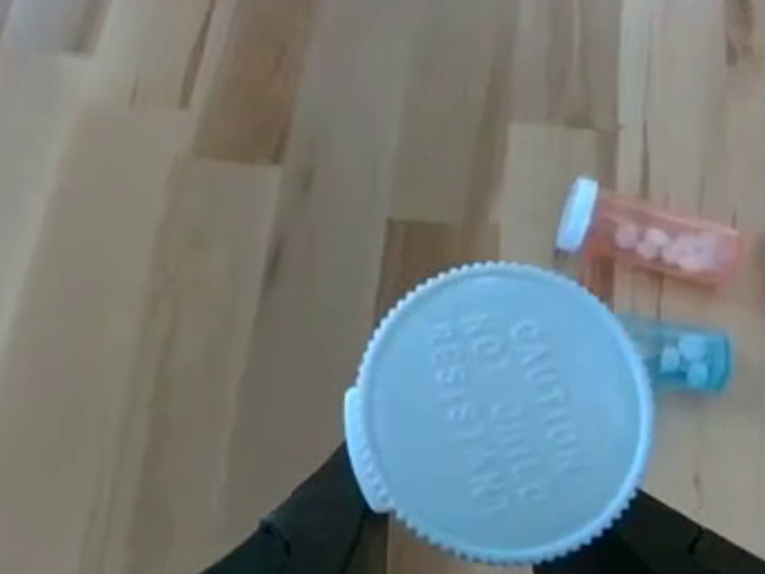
**Question:** Suppose another picture is butted against this photo's right edge. Is the pink bottle near <617, 228> nearer that shared border than the opposite edge?
**Answer:** Yes

**Question:** If the picture were rotated 90 degrees to the right, would the pink bottle near <617, 228> sit below or above the white cap near <499, 406>?
**Answer:** Below

**Question:** If the photo were mistakenly rotated 180 degrees and then flipped top-to-bottom, which side of centre would the white cap near <499, 406> be on, left or right?
**Answer:** Left

**Question:** If a background remover erased everything farther away than the nearer of the pink bottle near <617, 228> and the white cap near <499, 406>, would the pink bottle near <617, 228> be erased?
**Answer:** Yes

**Question:** Does `assert z(the white cap near <499, 406>) <= z(the pink bottle near <617, 228>)` pass, with z the distance along the camera's optical axis?
**Answer:** Yes

